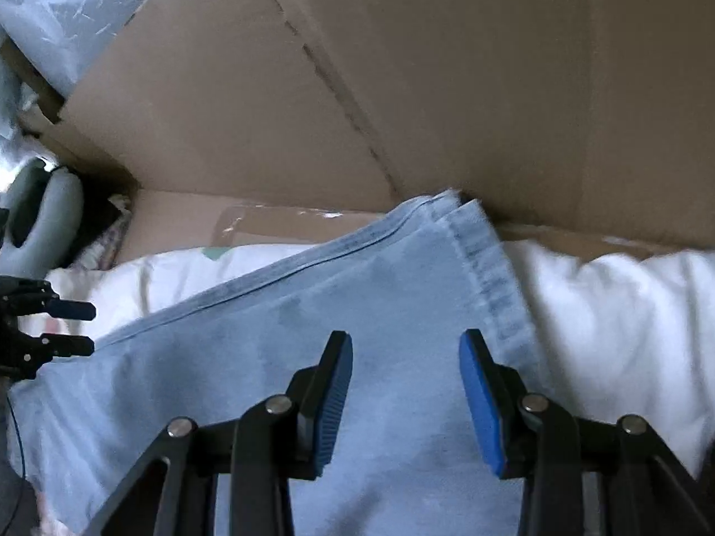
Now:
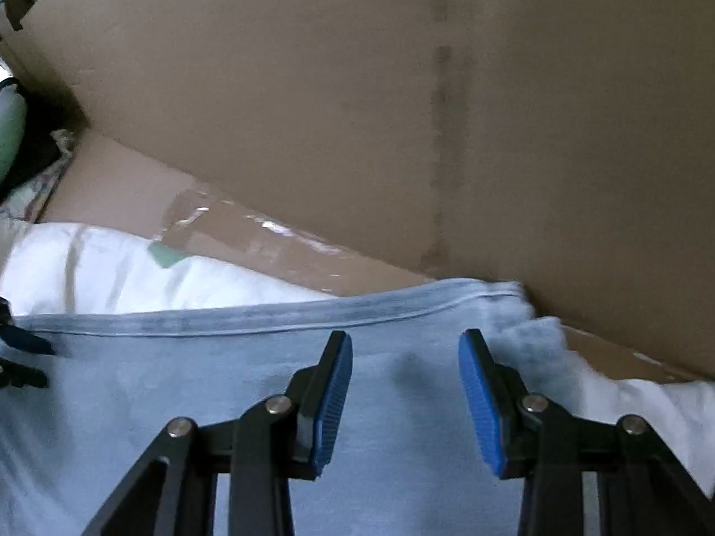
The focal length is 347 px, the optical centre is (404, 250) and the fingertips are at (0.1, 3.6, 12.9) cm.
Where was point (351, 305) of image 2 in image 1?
[342, 241]
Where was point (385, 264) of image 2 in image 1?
[372, 214]
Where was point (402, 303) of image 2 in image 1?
[376, 229]
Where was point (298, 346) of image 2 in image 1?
[308, 280]
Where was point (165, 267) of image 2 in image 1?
[216, 259]
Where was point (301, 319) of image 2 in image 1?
[307, 260]
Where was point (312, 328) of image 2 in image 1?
[316, 263]
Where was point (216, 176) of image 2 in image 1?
[245, 189]
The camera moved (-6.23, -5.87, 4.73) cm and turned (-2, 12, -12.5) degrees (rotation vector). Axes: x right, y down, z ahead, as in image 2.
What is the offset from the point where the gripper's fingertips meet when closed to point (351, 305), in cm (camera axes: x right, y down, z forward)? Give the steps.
Match in image 1: (342, 241)
Lens distortion: small
Without the rotation = (342, 241) rotated by (2, -12, 12.5) degrees = (268, 206)
Parallax in y = 206 - 305 = -99 px
Pixels from centre = 206 - 250 = -44 px
Depth = (focal length * move down - pixels from centre * move ahead) / parallax = (347 * (-5.87) - (-44) * 4.73) / (-99) = (-2036.89 - (-208.12)) / (-99) = -1828.77 / (-99) = 18.5 cm
Right of the camera = (x - centre x) * depth / focal length = (351 - 404) * 18.5 / 347 = -2.8 cm
Down from the camera = (y - centre y) * depth / focal length = (305 - 250) * 18.5 / 347 = 2.9 cm
Offset = (right, down, depth) - fingertips = (-2.8, 2.9, 18.5) - (0.1, 3.6, 12.9) = (-2.9, -0.7, 5.6) cm
Between the fingers? no
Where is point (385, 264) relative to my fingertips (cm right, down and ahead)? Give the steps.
Match in image 1: (372, 214)
Lens distortion: small
Without the rotation = (372, 214) rotated by (2, -12, 12.5) degrees = (307, 186)
Parallax in x = 307 - 385 = -78 px
Pixels from centre = 307 - 404 = -97 px
Depth = (focal length * move right - pixels from centre * move ahead) / parallax = (347 * (-6.23) - (-97) * 4.73) / (-78) = (-2161.81 - (-458.81)) / (-78) = -1703 / (-78) = 21.8 cm
Right of the camera = (x - centre x) * depth / focal length = (385 - 404) * 21.8 / 347 = -1.2 cm
Down from the camera = (y - centre y) * depth / focal length = (264 - 250) * 21.8 / 347 = 0.9 cm
Offset = (right, down, depth) - fingertips = (-1.2, 0.9, 21.8) - (0.1, 3.6, 12.9) = (-1.3, -2.7, 8.9) cm
Between the fingers? no
